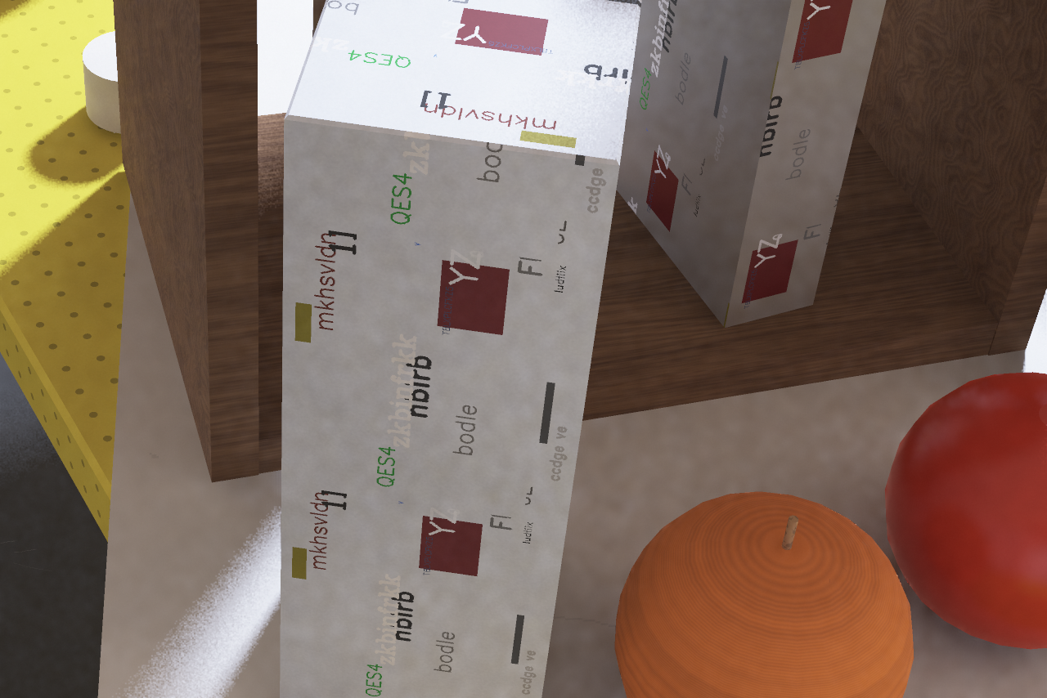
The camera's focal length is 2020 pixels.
Query: Is the camera closer to the spot at (525, 261) than to the spot at (799, 252)?
a: Yes b: No
Result: a
Query: Is the camera closer to the spot at (1008, 175) than to the spot at (292, 610)?
a: No b: Yes
Result: a
Query: Is the camera closer to the spot at (248, 387) than to the spot at (930, 288)?
a: No b: Yes
Result: b
